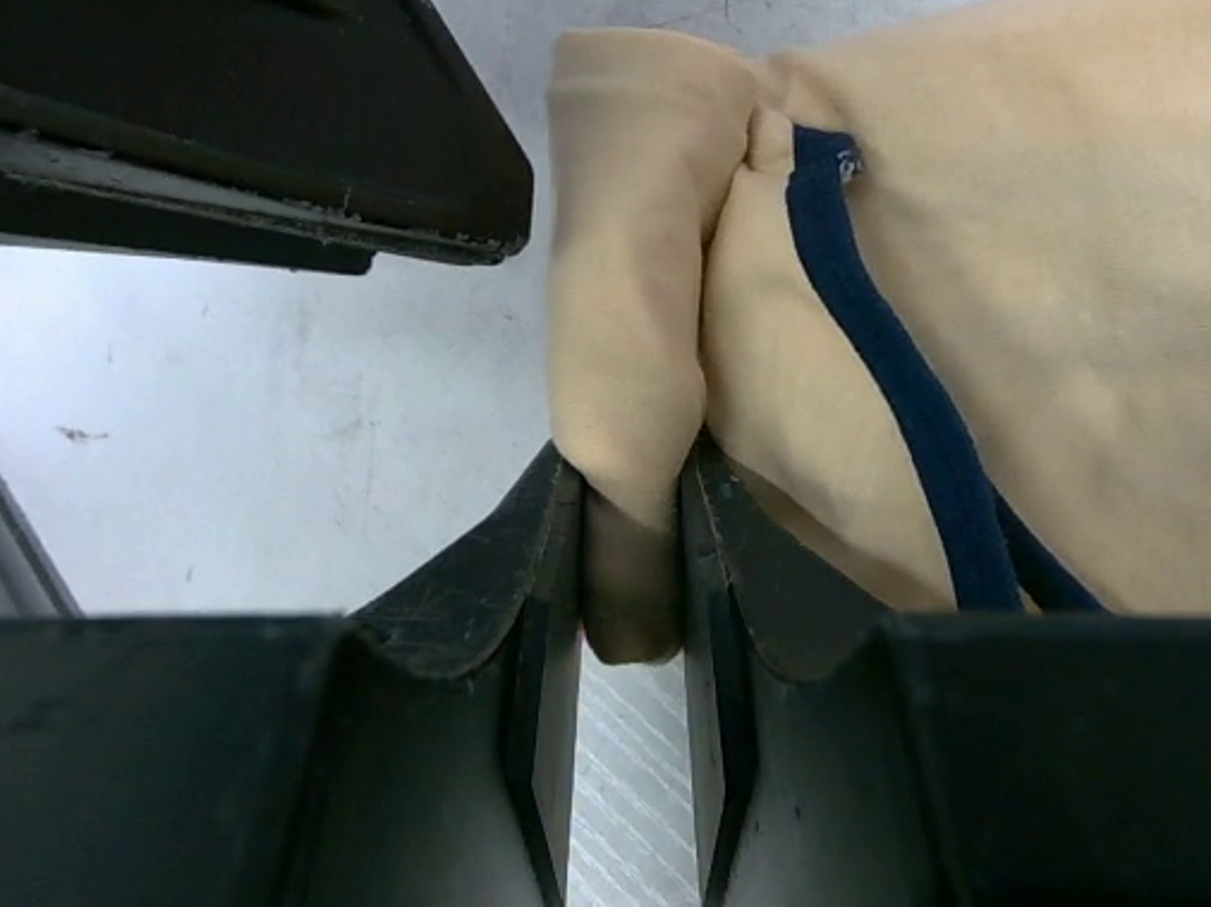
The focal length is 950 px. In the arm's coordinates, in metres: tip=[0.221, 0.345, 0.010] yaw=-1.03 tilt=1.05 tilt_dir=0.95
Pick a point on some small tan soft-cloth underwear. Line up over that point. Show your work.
Small tan soft-cloth underwear: at (1130, 199)
Spot straight below the gripper: (666, 443)
Error right in the picture ≈ 0.073 m
Error up in the picture ≈ 0.034 m
Picture right, in the arm's axes = (cos(yaw), sin(yaw)) = (cos(-1.03), sin(-1.03)) = (0.515, -0.857)
Picture up, in the arm's axes = (-sin(yaw), cos(yaw)) = (0.857, 0.515)
Move = error right × picture right + error up × picture up = 0.073 × (0.515, -0.857) + 0.034 × (0.857, 0.515) = (0.067, -0.045) m
New position = tip + move = (0.221, 0.345) + (0.067, -0.045) = (0.288, 0.300) m
Length of the move = √(0.067² + (-0.045)²) = 0.081 m
Already lined up (within 0.02 m)? 0.081 ≥ 0.02, so no
